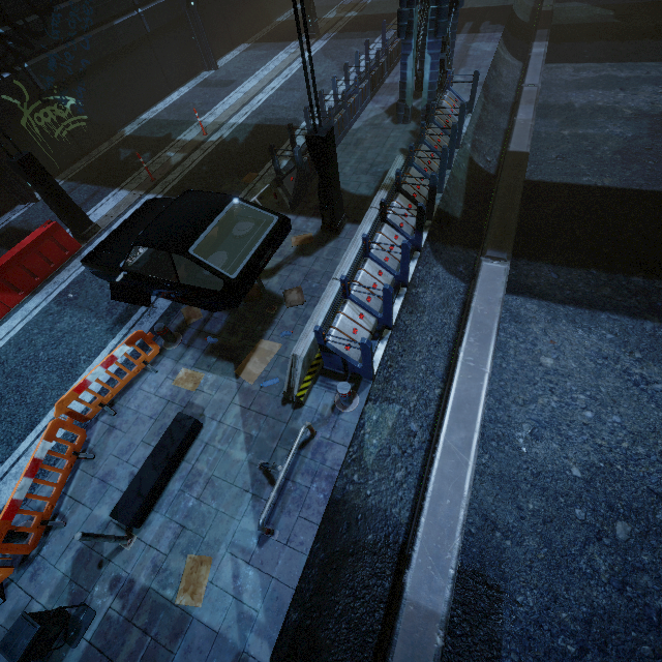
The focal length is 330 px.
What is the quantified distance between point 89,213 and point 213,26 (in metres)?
14.7

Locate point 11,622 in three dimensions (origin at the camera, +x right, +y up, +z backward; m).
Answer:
(-4.69, -4.28, -4.86)

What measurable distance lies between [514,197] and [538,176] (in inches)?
102

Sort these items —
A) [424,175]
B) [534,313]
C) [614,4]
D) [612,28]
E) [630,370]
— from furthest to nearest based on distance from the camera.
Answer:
[614,4] → [612,28] → [424,175] → [534,313] → [630,370]

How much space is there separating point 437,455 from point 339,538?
210 cm

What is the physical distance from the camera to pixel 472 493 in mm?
5945

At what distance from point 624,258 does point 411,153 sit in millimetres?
6071

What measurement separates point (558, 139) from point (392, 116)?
235 inches

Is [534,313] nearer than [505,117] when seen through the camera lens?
Yes

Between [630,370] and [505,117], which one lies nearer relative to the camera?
[630,370]

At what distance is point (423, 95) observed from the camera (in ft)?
35.3

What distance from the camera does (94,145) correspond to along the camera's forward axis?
1444cm

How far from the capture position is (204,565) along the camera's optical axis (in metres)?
4.93

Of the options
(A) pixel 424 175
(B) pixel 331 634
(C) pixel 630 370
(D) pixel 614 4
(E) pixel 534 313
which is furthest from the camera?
(D) pixel 614 4

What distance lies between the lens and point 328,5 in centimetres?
2259

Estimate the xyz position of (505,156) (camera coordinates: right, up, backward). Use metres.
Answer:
(5.49, 5.49, -10.42)

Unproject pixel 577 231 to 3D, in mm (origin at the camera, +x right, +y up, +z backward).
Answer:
(6859, 2775, -9203)

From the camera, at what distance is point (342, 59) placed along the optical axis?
16.3 meters

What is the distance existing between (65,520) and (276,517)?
12.0 ft

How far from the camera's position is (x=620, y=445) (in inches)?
239

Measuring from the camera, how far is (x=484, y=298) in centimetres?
745

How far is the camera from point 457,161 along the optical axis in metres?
10.3

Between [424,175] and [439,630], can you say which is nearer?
[439,630]
